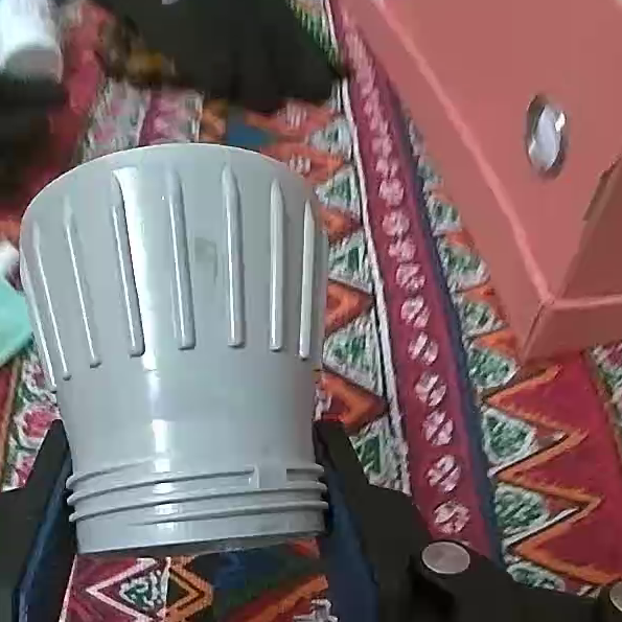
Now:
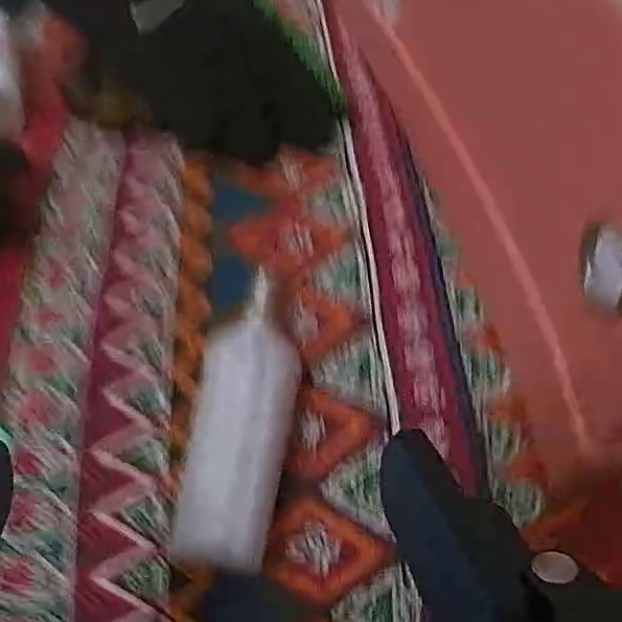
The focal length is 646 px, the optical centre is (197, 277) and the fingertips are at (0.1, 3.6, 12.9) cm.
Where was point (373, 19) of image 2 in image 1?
out of view
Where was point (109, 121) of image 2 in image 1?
[139, 79]
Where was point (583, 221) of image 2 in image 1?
[529, 101]
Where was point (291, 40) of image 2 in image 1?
[297, 14]
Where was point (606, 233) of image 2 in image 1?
[546, 109]
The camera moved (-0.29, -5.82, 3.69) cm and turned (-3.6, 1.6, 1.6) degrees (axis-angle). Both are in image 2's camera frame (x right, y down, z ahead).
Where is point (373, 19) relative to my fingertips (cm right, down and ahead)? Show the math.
In image 1: out of view, so can't triangulate
Depth by eye ≈ 30.2 cm
Right of the camera ≈ 9.0 cm
Down from the camera ≈ -13.1 cm
Offset = (right, down, depth) - fingertips = (9.0, -13.1, 30.2) - (0.1, 3.6, 12.9) = (8.9, -16.7, 17.3) cm
If I closed now, would that point be between the fingertips? no
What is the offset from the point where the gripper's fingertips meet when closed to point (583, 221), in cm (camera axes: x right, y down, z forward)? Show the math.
In image 1: (529, 101)
Lens distortion: too large to triangulate
Depth by eye ≈ 15.8 cm
Right of the camera ≈ 10.9 cm
Down from the camera ≈ -1.6 cm
Offset = (right, down, depth) - fingertips = (10.9, -1.6, 15.8) - (0.1, 3.6, 12.9) = (10.8, -5.2, 2.9) cm
If I closed now, would that point be between the fingertips? no
